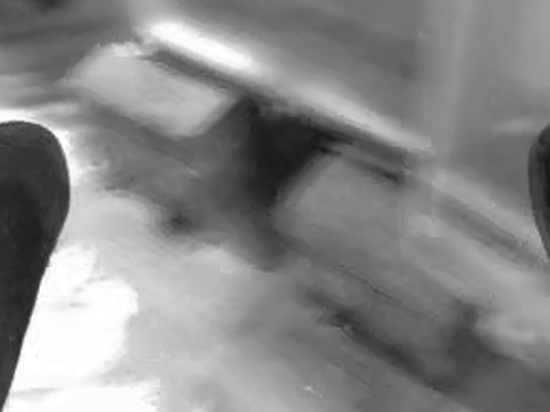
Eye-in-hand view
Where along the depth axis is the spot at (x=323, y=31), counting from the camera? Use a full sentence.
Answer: The spot at (x=323, y=31) lies at roughly 895 mm from the camera.
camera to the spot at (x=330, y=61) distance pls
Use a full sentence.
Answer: The range from the camera to the spot at (x=330, y=61) is 886 mm.
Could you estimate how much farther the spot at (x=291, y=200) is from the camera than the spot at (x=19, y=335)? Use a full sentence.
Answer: Compared with the spot at (x=19, y=335), the spot at (x=291, y=200) is farther from the lens by 757 mm.
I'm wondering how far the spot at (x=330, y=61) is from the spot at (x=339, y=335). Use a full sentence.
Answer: The spot at (x=330, y=61) lies at a distance from the spot at (x=339, y=335) of about 329 mm.
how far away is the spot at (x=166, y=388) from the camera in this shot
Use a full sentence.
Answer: The spot at (x=166, y=388) sits 915 mm from the camera.
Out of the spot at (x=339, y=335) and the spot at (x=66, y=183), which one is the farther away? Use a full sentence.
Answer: Comparing the spot at (x=339, y=335) with the spot at (x=66, y=183), the object at greater depth is the spot at (x=339, y=335).
